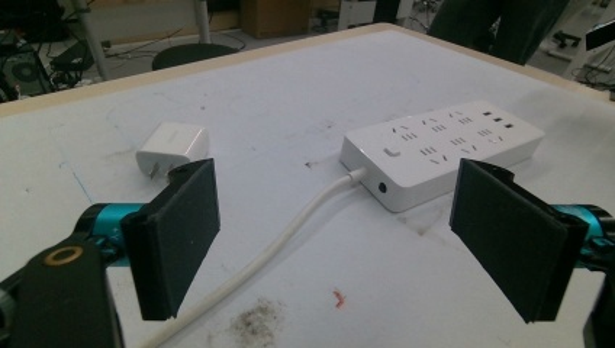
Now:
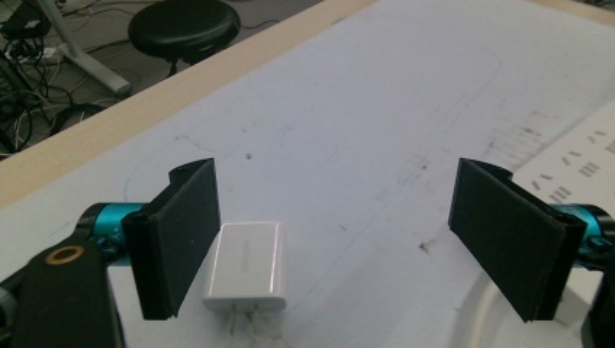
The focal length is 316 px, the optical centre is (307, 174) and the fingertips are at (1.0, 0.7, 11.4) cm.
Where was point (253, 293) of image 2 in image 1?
[171, 152]
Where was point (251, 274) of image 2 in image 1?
[173, 145]
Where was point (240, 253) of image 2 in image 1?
[168, 136]
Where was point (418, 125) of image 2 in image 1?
[336, 106]
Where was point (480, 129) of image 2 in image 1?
[383, 113]
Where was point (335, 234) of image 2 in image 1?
[247, 151]
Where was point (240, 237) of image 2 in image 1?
[171, 128]
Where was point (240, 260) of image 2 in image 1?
[168, 138]
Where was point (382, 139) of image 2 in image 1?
[304, 110]
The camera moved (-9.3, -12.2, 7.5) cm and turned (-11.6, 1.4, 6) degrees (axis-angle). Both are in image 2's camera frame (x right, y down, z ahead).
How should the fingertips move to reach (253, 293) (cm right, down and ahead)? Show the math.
Match in image 1: (171, 152)
Lens distortion: small
Without the rotation = (171, 152) rotated by (11.6, -1.4, -6) degrees = (152, 101)
Disparity in y = 101 − 293 = -192 px
Pixels from centre = 101 − 174 = -73 px
Depth = (focal length × move down − pixels from centre × move ahead) ÷ disparity = (316 × (-12.2) − (-73) × 7.5) ÷ (-192) = (-3855.2 − (-547.5)) ÷ (-192) = -3307.7 ÷ (-192) = 17.2 cm
Right of the camera = (x − centre x) × depth ÷ focal length = (253 − 307) × 17.2 ÷ 316 = -2.9 cm
Down from the camera = (y − centre y) × depth ÷ focal length = (293 − 174) × 17.2 ÷ 316 = 6.5 cm
From the fingertips = (right, down, depth) − fingertips = (-2.9, 6.5, 17.2) − (1.0, 0.7, 11.4) = (-3.9, 5.8, 5.8) cm
Between the fingers? no
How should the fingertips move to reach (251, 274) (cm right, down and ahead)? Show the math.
Match in image 1: (173, 145)
Lens distortion: small
Without the rotation = (173, 145) rotated by (11.6, -1.4, -6) degrees = (153, 93)
Disparity in y = 93 − 274 = -181 px
Pixels from centre = 93 − 174 = -81 px
Depth = (focal length × move down − pixels from centre × move ahead) ÷ disparity = (316 × (-12.2) − (-81) × 7.5) ÷ (-181) = (-3855.2 − (-607.5)) ÷ (-181) = -3247.7 ÷ (-181) = 17.9 cm
Right of the camera = (x − centre x) × depth ÷ focal length = (251 − 307) × 17.9 ÷ 316 = -3.2 cm
Down from the camera = (y − centre y) × depth ÷ focal length = (274 − 174) × 17.9 ÷ 316 = 5.7 cm
From the fingertips = (right, down, depth) − fingertips = (-3.2, 5.7, 17.9) − (1.0, 0.7, 11.4) = (-4.2, 5.0, 6.5) cm
Between the fingers? no
